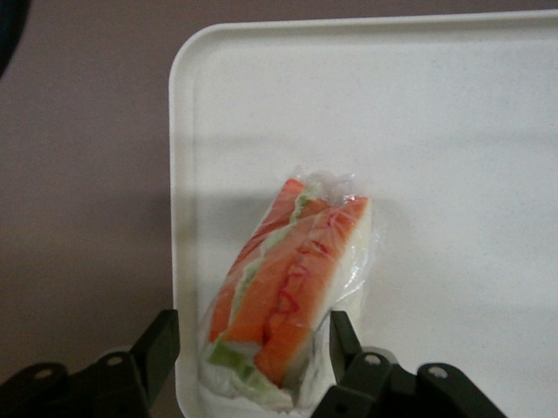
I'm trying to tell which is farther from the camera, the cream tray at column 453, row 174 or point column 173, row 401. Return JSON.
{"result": "point column 173, row 401"}

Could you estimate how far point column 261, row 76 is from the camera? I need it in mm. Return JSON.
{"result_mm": 201}

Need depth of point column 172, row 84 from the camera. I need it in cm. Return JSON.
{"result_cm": 20}

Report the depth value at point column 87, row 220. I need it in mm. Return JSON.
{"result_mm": 239}

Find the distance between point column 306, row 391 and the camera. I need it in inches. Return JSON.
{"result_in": 6}

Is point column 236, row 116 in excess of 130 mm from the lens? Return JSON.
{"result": true}

